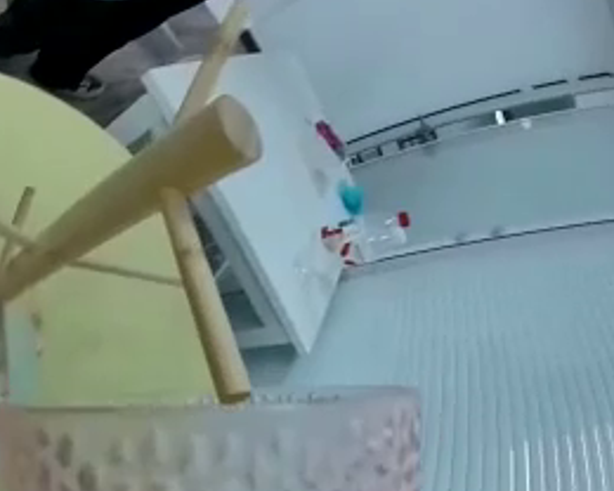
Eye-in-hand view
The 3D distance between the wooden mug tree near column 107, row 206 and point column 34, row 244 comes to 6.4 centimeters.
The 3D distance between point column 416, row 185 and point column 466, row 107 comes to 155.7 centimeters.
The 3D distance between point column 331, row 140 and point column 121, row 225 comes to 92.3 centimeters.
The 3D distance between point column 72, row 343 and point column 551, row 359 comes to 74.0 centimeters.
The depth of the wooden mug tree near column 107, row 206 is 12.1 centimeters.
